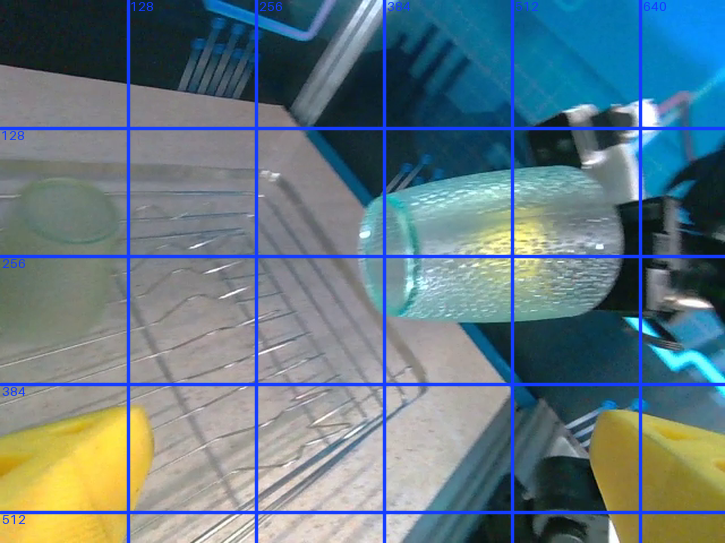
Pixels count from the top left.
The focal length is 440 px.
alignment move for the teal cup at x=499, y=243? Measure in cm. right 5.1 cm, then up 0.4 cm
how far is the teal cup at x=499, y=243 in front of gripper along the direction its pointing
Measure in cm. around 9.3 cm
